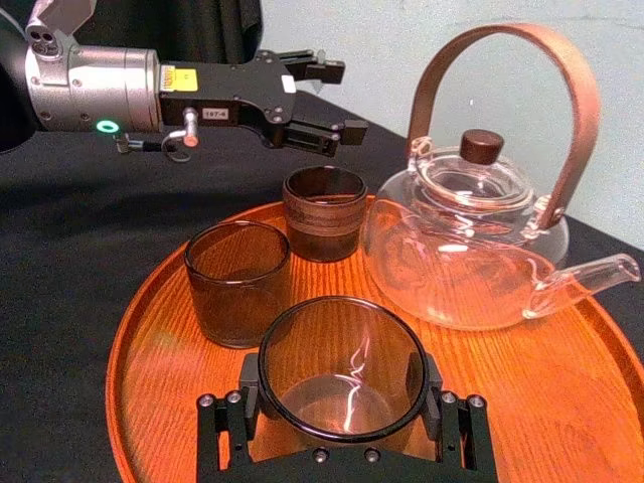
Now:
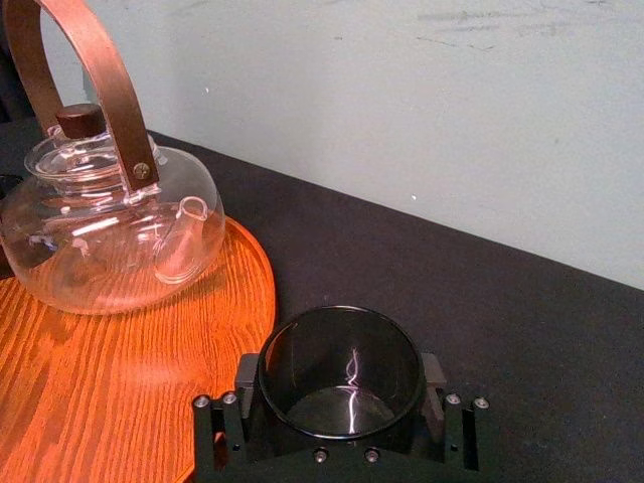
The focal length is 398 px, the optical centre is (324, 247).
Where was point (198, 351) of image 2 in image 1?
[558, 388]
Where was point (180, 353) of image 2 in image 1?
[540, 385]
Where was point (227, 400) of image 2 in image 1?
on the gripper
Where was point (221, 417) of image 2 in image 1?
on the gripper
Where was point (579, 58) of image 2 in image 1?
out of view
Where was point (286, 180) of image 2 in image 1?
hidden
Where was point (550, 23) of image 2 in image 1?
out of view
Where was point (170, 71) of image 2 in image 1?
hidden
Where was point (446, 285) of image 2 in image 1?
out of view
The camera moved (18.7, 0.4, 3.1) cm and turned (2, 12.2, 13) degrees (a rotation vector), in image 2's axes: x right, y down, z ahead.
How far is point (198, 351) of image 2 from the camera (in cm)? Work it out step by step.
Match in image 1: (558, 388)
Lens distortion: small
With the camera's turn undone = (558, 388) rotated by (-2, -12.2, -13) degrees = (481, 346)
Shift in x = 481 − 198 = 283 px
Pixels from centre = 481 − 324 = 157 px
Depth = (focal length × move right − pixels from centre × move ahead) ÷ shift = (398 × 18.7 − 157 × 3.1) ÷ 283 = (7442.6 − 486.7) ÷ 283 = 6955.9 ÷ 283 = 24.6 cm
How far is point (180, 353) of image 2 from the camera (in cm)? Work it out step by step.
Match in image 1: (540, 385)
Lens distortion: small
With the camera's turn undone = (540, 385) rotated by (-2, -12.2, -13) degrees = (466, 348)
Shift in x = 466 − 180 = 286 px
Pixels from centre = 466 − 324 = 142 px
Depth = (focal length × move right − pixels from centre × move ahead) ÷ shift = (398 × 18.7 − 142 × 3.1) ÷ 286 = (7442.6 − 440.2) ÷ 286 = 7002.4 ÷ 286 = 24.5 cm
